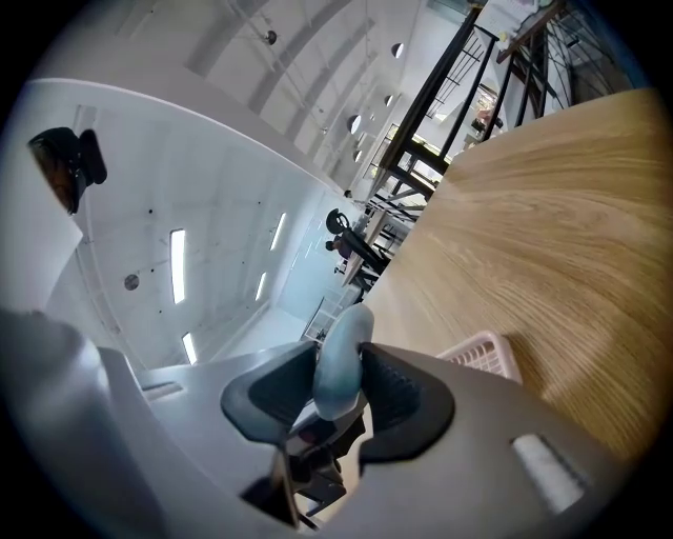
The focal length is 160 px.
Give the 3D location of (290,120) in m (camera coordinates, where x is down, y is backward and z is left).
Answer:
(-3.455, -2.962, 1.177)

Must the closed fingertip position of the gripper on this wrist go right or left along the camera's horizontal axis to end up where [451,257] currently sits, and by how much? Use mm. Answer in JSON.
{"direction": "right", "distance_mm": 256}

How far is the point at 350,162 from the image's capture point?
5.883 m

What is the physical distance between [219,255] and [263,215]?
1.827 meters

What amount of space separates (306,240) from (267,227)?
4.698 ft

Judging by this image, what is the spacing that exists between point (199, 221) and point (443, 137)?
7.227 m

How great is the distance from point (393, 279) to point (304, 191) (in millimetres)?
5080

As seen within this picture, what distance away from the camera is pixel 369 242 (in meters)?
1.682

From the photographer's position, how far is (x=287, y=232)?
5.330m

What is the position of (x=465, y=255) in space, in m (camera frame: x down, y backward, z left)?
(-0.017, -0.270, -0.252)

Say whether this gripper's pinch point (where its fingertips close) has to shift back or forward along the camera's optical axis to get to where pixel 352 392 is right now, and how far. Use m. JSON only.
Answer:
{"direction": "back", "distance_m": 0.028}

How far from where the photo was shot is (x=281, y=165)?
405.5 centimetres

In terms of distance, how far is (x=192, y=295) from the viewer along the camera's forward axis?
312.9 cm

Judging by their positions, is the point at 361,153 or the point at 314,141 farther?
the point at 361,153

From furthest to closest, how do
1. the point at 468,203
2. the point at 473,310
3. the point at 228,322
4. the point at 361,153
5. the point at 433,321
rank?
the point at 361,153, the point at 228,322, the point at 468,203, the point at 433,321, the point at 473,310

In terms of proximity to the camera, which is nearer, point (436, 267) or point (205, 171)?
point (436, 267)

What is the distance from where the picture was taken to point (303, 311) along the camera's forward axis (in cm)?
616.3

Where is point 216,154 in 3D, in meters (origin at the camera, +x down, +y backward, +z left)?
(-1.983, -2.091, 2.232)

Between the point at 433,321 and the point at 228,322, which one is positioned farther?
the point at 228,322

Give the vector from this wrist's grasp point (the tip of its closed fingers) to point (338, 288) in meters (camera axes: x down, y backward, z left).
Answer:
(0.847, -5.532, 0.046)

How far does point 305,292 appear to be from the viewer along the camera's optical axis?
590.5cm

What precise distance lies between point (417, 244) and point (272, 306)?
701.7 centimetres

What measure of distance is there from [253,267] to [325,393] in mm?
6368

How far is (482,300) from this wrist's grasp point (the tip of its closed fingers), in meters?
0.240

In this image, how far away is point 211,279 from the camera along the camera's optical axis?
3695 mm

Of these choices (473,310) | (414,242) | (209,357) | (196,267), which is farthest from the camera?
(209,357)

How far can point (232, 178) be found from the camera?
2829 mm
